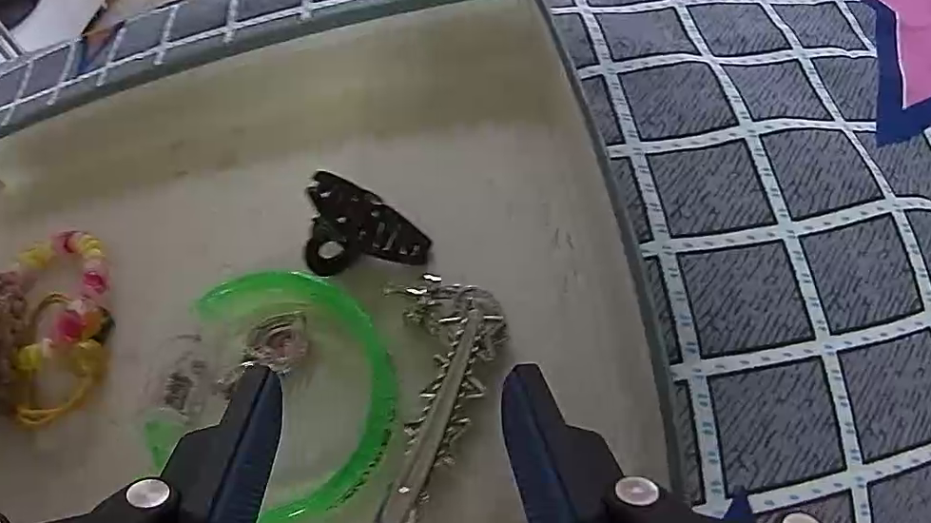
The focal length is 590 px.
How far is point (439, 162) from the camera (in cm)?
19.8
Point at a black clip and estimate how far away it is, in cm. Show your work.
Position in the image: (354, 222)
Opposite edges: (312, 223), (415, 226)
Size in the image = √((415 − 312)² + (226 − 223)²) = 103 px
Actual size ≈ 3.1 cm
Depth = focal length × actual size ÷ size in the image = 590 × 3.1 ÷ 103 = 17.8 cm
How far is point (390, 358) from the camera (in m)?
0.154
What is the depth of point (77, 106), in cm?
23.5
